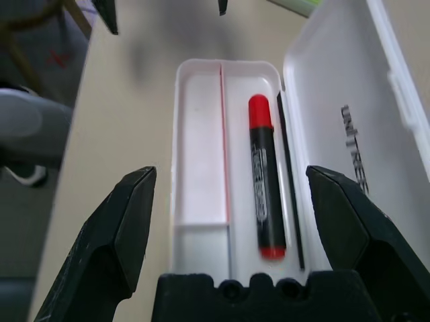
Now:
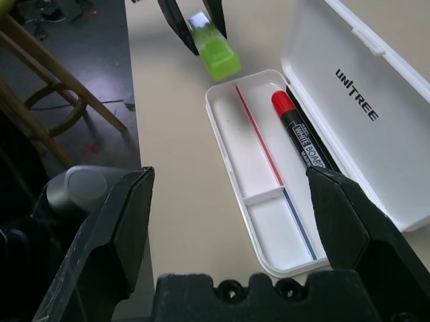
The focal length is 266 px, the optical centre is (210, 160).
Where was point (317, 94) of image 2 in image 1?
[310, 121]
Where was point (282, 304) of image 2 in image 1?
on the gripper
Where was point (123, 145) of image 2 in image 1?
hidden
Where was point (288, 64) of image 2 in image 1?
[291, 65]
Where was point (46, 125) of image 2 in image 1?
[8, 12]
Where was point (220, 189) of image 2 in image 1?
[156, 197]
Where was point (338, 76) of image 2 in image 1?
[343, 114]
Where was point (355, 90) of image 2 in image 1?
[355, 143]
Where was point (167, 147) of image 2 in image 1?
[110, 119]
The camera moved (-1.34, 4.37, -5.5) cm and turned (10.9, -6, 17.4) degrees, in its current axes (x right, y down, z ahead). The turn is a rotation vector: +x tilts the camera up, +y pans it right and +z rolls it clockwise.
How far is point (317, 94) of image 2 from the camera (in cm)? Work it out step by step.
Match in image 1: (310, 121)
Lens distortion: small
With the camera's turn undone = (310, 121) rotated by (-10.9, 6, -17.4) degrees = (331, 138)
Disparity in y = 138 - 94 = 44 px
Pixels from centre = 138 - 160 = -22 px
Depth = (focal length * move down - pixels from centre * move ahead) / disparity = (266 * 4.37 - (-22) * (-5.5)) / 44 = (1162.42 - 121) / 44 = 1041.42 / 44 = 23.7 cm
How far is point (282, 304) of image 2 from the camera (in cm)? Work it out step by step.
Match in image 1: it moves with the camera, so can't triangulate
Depth by eye: about 5.7 cm
